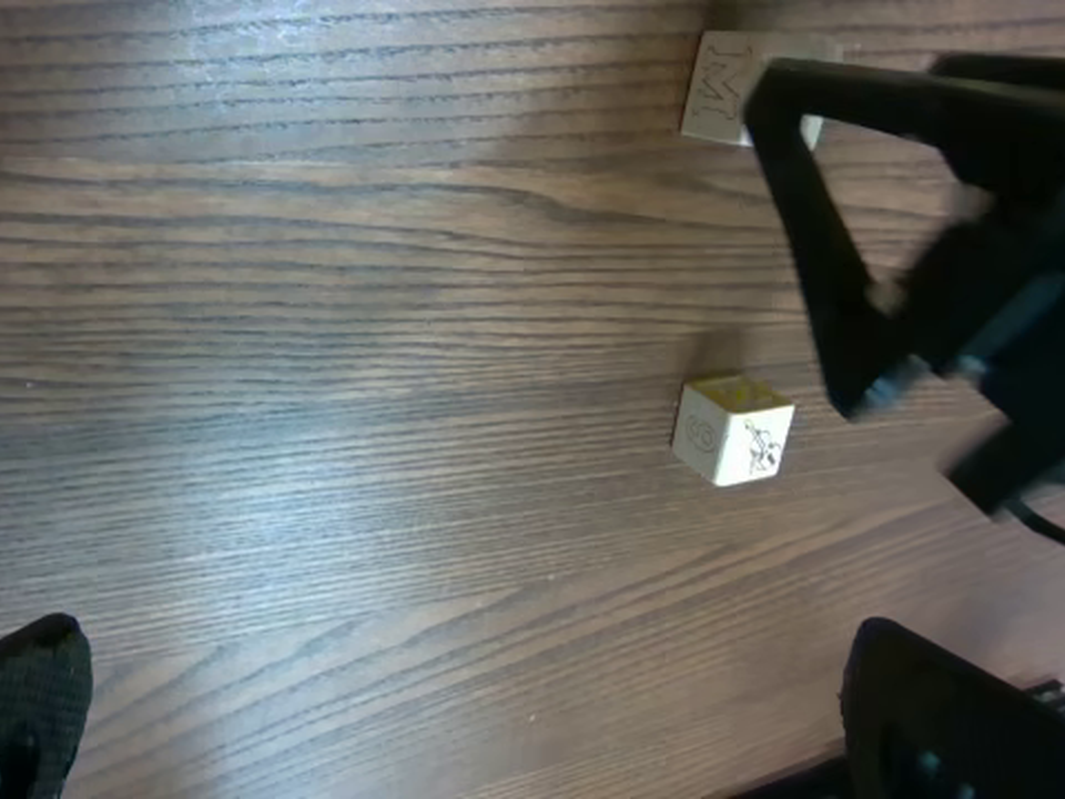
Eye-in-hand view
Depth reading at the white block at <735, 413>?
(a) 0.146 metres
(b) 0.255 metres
b
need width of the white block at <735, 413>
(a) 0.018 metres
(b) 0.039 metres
b
